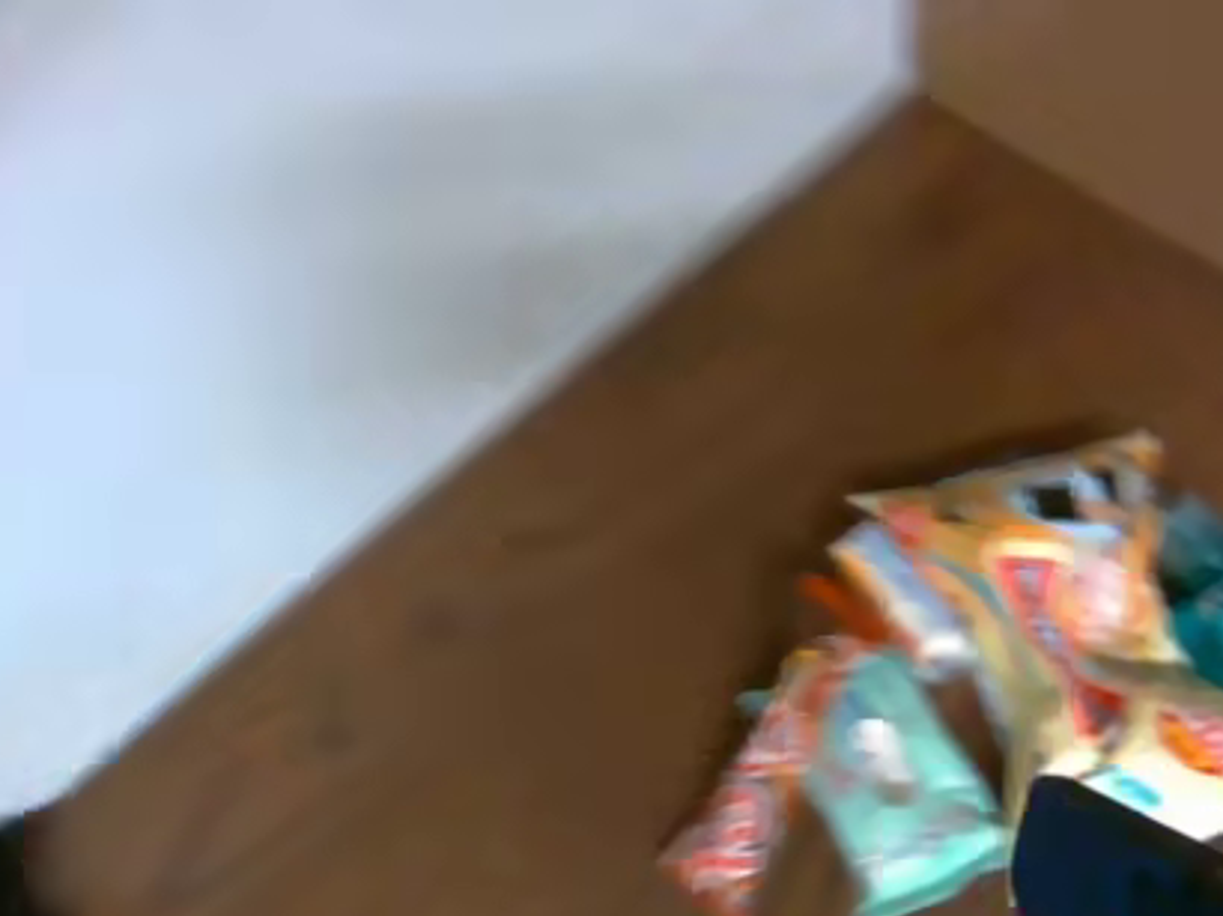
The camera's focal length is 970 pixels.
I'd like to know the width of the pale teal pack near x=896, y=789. Approximately 74 mm.
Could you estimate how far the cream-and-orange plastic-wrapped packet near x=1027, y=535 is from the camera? It's 457 mm away.
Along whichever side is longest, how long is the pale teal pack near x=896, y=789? 113 mm end to end.
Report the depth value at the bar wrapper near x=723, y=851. Close to 500 mm.
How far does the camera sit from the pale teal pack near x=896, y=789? About 459 mm from the camera.
